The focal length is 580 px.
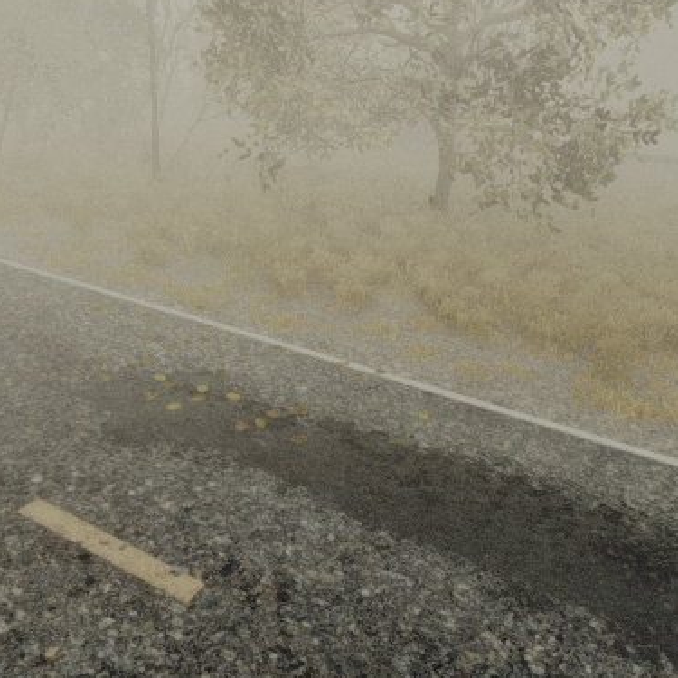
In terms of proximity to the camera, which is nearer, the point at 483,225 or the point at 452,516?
the point at 452,516

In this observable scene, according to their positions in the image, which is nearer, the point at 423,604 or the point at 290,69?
the point at 423,604

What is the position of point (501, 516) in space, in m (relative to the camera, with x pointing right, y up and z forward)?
(1.25, -1.37, 4.35)

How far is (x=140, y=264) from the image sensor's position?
9.98 m

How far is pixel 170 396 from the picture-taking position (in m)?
5.58

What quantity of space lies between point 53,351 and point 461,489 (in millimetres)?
4532

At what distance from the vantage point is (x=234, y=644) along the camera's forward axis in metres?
3.12

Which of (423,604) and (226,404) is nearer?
(423,604)

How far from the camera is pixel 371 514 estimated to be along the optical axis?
166 inches

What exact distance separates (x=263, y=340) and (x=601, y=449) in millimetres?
3967

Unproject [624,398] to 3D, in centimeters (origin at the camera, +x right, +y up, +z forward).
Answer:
(330, -71, 668)

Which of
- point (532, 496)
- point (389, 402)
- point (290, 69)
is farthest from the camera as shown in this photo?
point (290, 69)

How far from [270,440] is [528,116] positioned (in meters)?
7.92

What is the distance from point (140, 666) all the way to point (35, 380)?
3.54 m

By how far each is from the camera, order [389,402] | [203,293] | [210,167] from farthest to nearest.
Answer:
[210,167], [203,293], [389,402]

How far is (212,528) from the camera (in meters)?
3.94

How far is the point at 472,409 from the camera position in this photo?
5.99 metres

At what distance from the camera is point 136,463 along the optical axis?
14.9 feet

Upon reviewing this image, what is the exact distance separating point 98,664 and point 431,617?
190cm

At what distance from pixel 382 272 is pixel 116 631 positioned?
7.87m

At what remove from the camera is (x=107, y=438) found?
15.9ft

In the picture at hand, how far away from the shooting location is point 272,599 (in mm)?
3425

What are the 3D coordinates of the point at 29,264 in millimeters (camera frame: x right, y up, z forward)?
(-4989, 1162, 9419)
